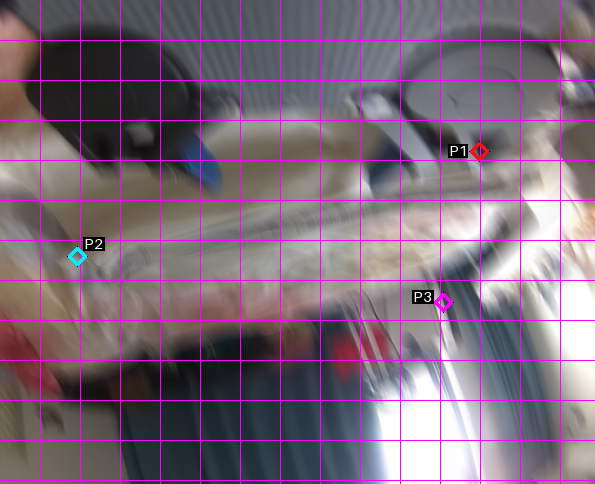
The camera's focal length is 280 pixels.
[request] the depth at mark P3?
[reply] approximately 1080 mm
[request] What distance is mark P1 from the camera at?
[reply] approximately 73 mm
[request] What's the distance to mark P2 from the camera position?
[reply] approximately 304 mm
